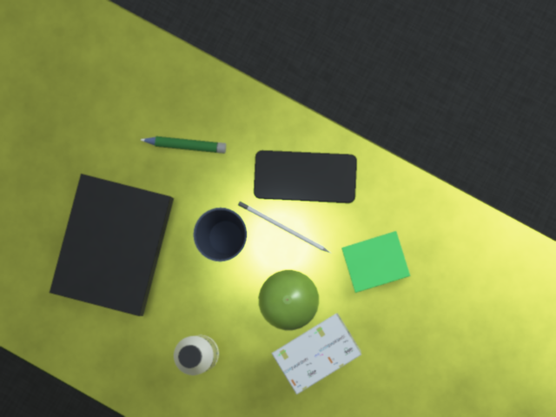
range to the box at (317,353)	1.8m
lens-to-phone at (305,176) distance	2.0m
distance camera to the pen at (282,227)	2.0m
